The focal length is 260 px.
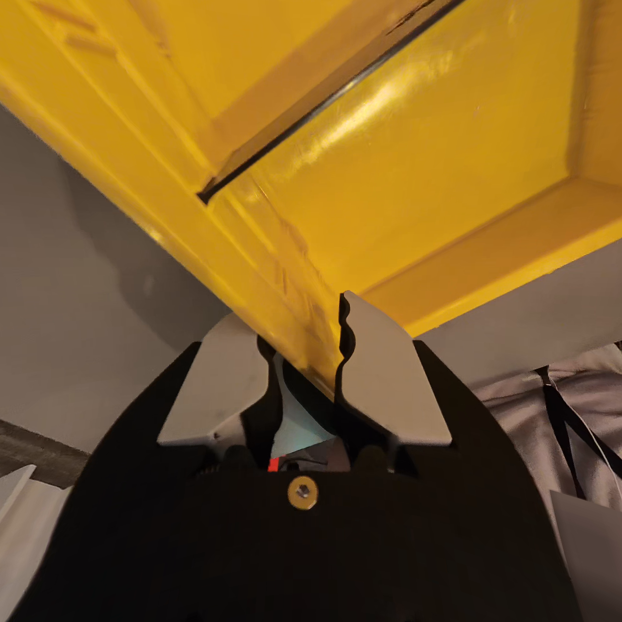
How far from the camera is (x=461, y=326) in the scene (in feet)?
0.850

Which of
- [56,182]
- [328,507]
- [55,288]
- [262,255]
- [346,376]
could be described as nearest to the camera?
[328,507]

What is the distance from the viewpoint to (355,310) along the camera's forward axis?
0.360 feet

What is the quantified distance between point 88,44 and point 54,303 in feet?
0.583

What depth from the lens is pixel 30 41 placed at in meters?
0.053

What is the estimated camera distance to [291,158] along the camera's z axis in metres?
0.149

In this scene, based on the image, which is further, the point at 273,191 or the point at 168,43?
the point at 273,191

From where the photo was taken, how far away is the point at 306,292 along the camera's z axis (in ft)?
0.485

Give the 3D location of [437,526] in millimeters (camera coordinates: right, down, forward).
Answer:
(22, 38, 46)

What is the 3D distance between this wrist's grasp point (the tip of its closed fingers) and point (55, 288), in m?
0.175

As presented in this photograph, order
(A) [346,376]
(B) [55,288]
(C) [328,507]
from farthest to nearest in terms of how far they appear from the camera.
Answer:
(B) [55,288], (A) [346,376], (C) [328,507]

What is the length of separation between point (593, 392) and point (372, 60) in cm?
49.0

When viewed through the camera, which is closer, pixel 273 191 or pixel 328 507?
pixel 328 507

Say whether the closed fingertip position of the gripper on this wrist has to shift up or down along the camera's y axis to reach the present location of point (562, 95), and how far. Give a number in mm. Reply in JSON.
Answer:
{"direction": "up", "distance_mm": 113}

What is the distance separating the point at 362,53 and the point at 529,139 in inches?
4.70

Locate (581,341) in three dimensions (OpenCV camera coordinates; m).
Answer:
(0.316, 0.036, 0.304)

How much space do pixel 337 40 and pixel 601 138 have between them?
0.533 feet

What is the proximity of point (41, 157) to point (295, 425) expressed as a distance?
31.8 centimetres

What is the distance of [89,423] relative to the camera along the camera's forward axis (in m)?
0.269

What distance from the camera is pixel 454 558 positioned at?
42mm

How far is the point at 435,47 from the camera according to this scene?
0.421 ft

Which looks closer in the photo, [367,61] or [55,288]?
[367,61]

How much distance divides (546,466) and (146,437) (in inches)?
17.61

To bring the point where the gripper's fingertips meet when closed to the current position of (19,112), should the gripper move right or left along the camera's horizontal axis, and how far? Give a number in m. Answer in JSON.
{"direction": "left", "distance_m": 0.054}

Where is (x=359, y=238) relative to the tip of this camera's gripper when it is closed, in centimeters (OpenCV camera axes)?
(3.4, -4.2, 4.1)

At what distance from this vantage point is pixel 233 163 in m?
0.097

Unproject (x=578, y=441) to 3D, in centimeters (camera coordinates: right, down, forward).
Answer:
(33.1, 16.2, 32.3)
